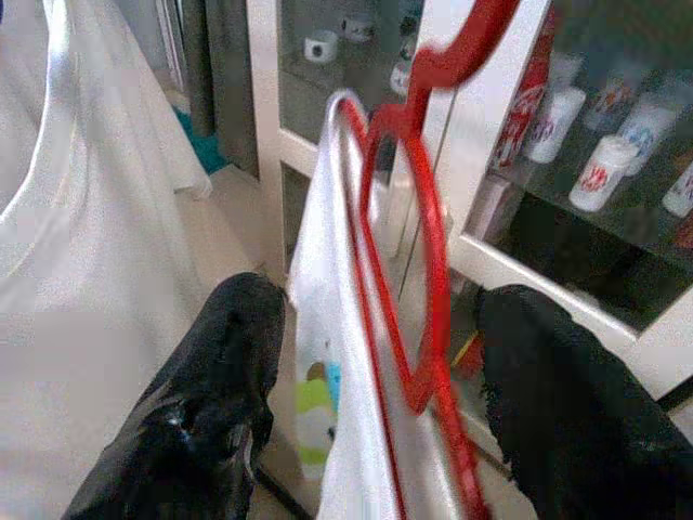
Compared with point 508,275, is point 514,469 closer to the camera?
Yes
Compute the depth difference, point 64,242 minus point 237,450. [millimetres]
It's 204 mm farther away.
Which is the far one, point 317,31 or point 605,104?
Looks like point 317,31.
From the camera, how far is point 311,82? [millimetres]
I'd say 759 mm.
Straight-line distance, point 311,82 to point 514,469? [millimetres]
Just about 761 mm.
